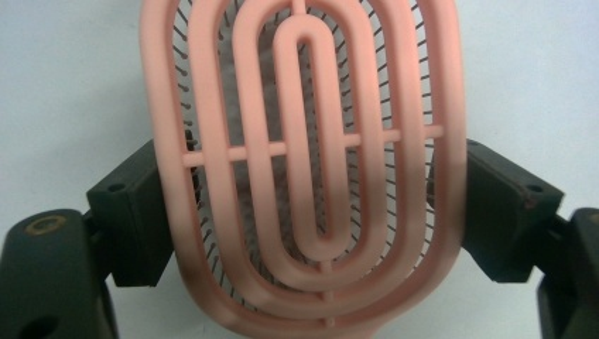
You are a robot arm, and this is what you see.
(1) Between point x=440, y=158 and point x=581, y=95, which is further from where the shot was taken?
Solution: point x=581, y=95
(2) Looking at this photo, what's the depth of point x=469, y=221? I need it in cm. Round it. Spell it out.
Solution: eight centimetres
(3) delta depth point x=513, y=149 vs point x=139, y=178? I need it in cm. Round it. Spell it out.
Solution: five centimetres
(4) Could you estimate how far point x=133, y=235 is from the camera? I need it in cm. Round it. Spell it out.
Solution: six centimetres
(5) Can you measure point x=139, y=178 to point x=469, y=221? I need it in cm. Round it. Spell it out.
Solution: eight centimetres
